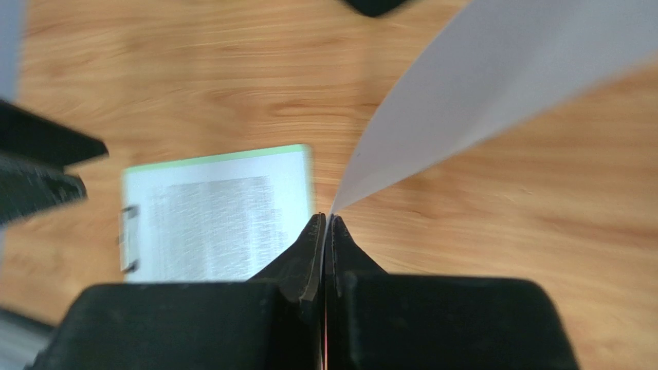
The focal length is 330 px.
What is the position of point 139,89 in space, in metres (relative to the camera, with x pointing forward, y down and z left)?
(0.515, -0.148, 0.291)

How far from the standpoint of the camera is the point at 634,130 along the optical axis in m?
0.292

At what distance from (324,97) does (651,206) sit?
1.086 ft

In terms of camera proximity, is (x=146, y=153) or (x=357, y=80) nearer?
(x=357, y=80)

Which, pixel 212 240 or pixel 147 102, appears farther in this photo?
pixel 147 102

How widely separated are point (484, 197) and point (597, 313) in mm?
139

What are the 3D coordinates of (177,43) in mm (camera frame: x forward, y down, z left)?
(491, -210, 219)

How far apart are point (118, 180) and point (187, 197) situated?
0.479 feet

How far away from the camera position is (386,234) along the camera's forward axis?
0.367 m

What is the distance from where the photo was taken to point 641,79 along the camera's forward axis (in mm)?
291

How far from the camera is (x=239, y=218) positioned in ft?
1.436

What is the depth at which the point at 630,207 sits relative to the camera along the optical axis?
0.290 meters

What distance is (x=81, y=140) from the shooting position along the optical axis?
0.776ft

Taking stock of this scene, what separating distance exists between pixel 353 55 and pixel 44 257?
2.076 feet

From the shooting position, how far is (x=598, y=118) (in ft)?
0.988

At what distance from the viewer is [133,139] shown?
1.691ft

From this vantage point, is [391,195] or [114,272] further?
[114,272]
